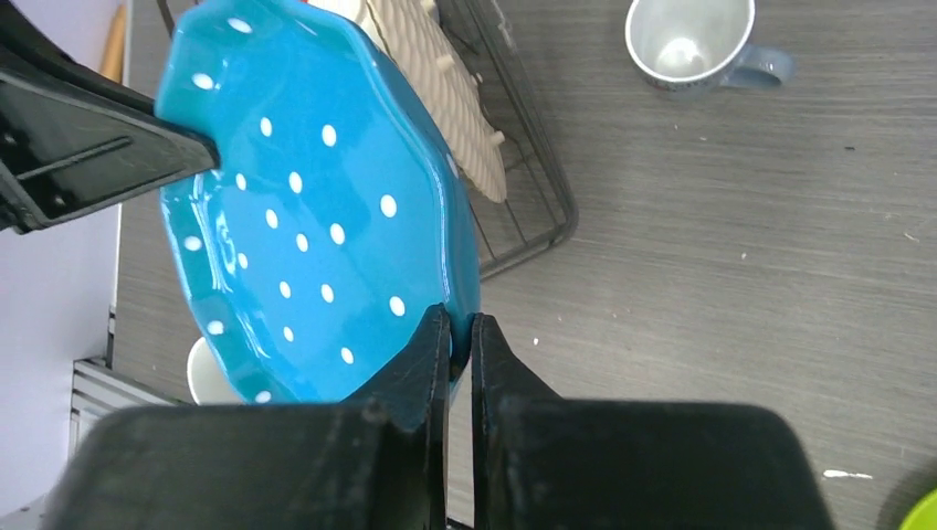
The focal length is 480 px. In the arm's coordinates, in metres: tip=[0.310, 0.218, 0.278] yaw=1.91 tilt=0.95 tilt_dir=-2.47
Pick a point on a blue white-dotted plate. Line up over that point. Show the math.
Blue white-dotted plate: at (320, 231)
Going straight down, the gripper lands at: (603, 285)
Error right in the image ≈ -0.070 m
Error up in the image ≈ 0.030 m
Image right, in the arm's axes = (cos(yaw), sin(yaw)) = (cos(1.91), sin(1.91)) = (-0.333, 0.943)
Image up, in the arm's axes = (-sin(yaw), cos(yaw)) = (-0.943, -0.333)
Move = error right × image right + error up × image up = -0.070 × (-0.333, 0.943) + 0.030 × (-0.943, -0.333) = (-0.005, -0.076) m
New position = tip + move = (0.310, 0.218) + (-0.005, -0.076) = (0.305, 0.142) m
Distance to move = √((-0.005)² + (-0.076)²) = 0.076 m
Lined up before moving (within 0.02 m)? 0.076 ≥ 0.02, so no
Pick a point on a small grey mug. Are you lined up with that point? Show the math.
Small grey mug: at (694, 55)
Going straight down, the gripper lands at: (603, 285)
Error right in the image ≈ 0.067 m
Error up in the image ≈ 0.169 m
Image right, in the arm's axes = (cos(yaw), sin(yaw)) = (cos(1.91), sin(1.91)) = (-0.333, 0.943)
Image up, in the arm's axes = (-sin(yaw), cos(yaw)) = (-0.943, -0.333)
Move = error right × image right + error up × image up = 0.067 × (-0.333, 0.943) + 0.169 × (-0.943, -0.333) = (-0.182, 0.007) m
New position = tip + move = (0.310, 0.218) + (-0.182, 0.007) = (0.128, 0.225) m
Distance to move = √((-0.182)² + 0.007²) = 0.182 m
Lined up (within 0.02 m)? 0.182 ≥ 0.02, so no
